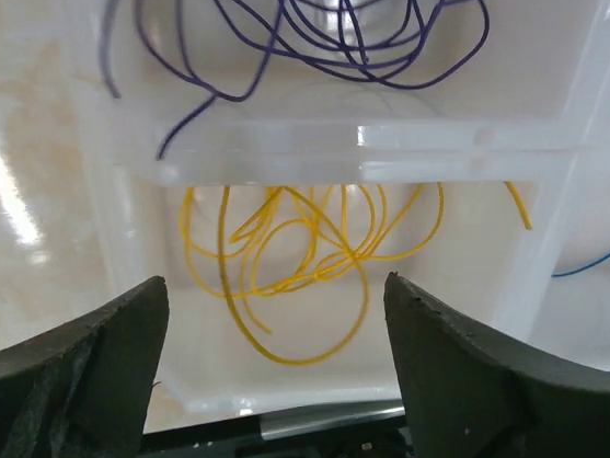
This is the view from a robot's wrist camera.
the depth at the spot at 462,444?
It's roughly 88 millimeters from the lens.
the depth at the spot at 59,172?
It's roughly 205 millimeters from the lens.
the depth at the spot at 430,357?
It's roughly 105 millimeters from the lens.
the depth at the spot at 355,457?
It's roughly 317 millimeters from the lens.
the depth at the spot at 230,410?
It's roughly 190 millimeters from the lens.
the depth at the spot at 560,270?
It's roughly 282 millimeters from the lens.
Along the viewing direction, how far away is the spot at 497,9?
Around 166 millimeters.
I want to know how far the spot at 59,172 is from the spot at 230,410.
Roughly 140 millimeters.
